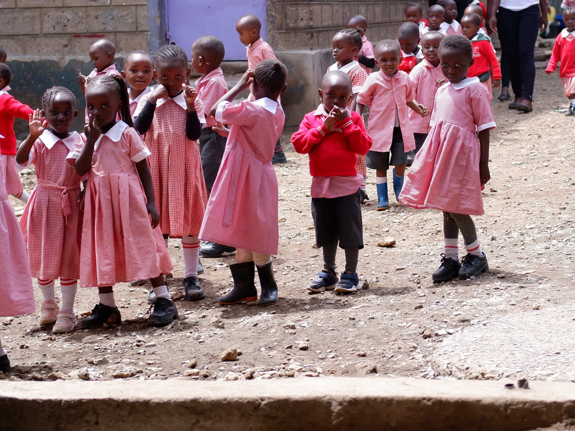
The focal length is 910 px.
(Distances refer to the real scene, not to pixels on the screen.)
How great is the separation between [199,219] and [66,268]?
886mm

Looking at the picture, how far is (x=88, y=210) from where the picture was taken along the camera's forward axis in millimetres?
4277

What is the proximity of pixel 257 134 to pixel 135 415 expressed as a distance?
1.98m

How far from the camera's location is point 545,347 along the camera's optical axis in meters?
3.37

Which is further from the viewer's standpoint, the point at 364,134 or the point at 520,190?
the point at 520,190

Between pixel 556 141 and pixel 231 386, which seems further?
pixel 556 141

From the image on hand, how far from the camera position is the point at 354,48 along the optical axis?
22.8ft

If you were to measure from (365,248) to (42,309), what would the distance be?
7.31 ft

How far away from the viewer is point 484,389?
283cm

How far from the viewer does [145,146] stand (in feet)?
14.1

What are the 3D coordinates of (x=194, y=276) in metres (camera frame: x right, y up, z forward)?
(-0.51, -0.34, 4.98)

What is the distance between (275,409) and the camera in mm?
2853

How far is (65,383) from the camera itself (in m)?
3.04

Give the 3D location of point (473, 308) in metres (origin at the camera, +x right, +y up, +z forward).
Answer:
(0.86, -0.43, 4.21)

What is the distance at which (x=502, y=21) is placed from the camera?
11.0 metres

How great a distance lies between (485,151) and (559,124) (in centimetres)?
555

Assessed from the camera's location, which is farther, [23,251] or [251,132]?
[251,132]

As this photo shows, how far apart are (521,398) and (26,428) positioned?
156 centimetres

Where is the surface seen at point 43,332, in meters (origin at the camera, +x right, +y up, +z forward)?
(-1.20, -0.58, 4.48)

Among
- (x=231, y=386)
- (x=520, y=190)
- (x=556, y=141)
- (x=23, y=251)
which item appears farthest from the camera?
(x=556, y=141)

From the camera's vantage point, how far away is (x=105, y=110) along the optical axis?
13.7 ft

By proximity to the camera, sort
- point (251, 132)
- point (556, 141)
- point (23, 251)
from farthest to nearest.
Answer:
1. point (556, 141)
2. point (251, 132)
3. point (23, 251)

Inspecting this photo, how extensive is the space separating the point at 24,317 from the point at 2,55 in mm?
3420
